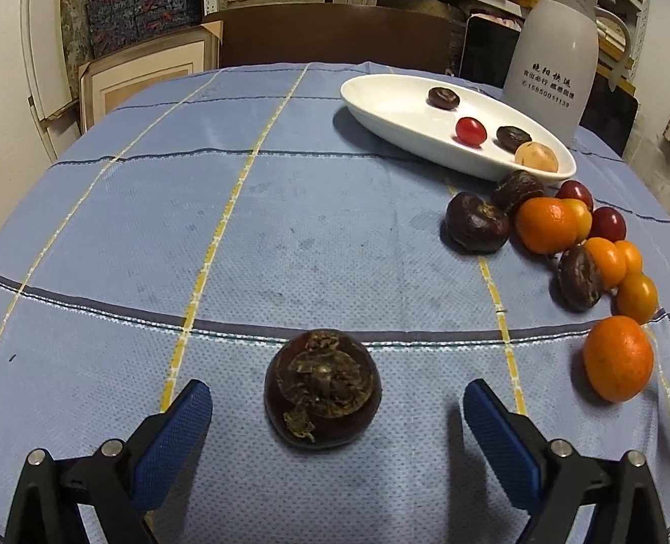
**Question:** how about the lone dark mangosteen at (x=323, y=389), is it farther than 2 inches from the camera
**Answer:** Yes.

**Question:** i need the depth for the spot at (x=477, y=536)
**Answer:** Approximately 3.0 inches.

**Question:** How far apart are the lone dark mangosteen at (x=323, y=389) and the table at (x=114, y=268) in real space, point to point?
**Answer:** Approximately 6.0 inches.

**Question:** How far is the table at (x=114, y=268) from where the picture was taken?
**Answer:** Approximately 6.2 inches.

